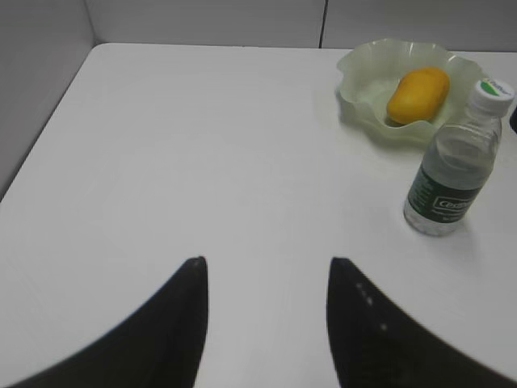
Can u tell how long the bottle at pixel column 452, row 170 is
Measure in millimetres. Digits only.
170
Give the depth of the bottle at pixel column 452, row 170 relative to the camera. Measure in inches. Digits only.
14.4
